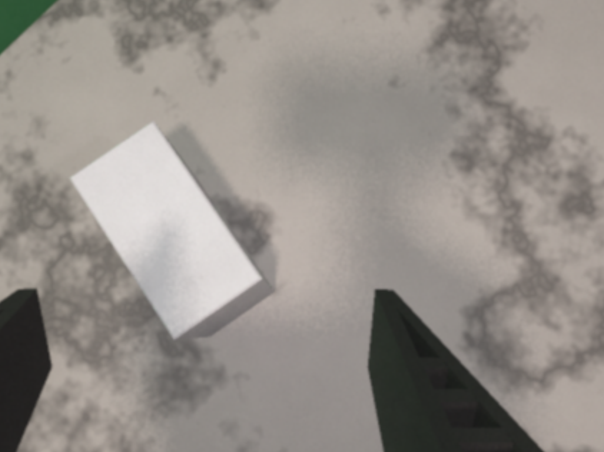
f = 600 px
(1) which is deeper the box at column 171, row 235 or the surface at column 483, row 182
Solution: The surface at column 483, row 182.
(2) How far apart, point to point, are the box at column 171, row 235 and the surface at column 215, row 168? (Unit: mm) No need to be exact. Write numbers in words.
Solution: Eighty-nine millimetres.
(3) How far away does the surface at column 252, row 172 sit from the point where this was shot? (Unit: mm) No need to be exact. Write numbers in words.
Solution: Two hundred ninety-six millimetres.
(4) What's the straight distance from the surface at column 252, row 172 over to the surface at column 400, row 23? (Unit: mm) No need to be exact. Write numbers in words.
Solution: One hundred seven millimetres.
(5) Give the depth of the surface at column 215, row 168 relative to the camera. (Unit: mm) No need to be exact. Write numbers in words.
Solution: Two hundred ninety-six millimetres.
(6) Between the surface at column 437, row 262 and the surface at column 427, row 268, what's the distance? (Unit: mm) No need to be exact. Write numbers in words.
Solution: Six millimetres.
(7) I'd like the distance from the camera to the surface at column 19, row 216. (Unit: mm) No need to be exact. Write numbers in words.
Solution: Two hundred ninety-four millimetres.
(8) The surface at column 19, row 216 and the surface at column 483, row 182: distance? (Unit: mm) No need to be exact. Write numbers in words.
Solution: Two hundred thirty millimetres.
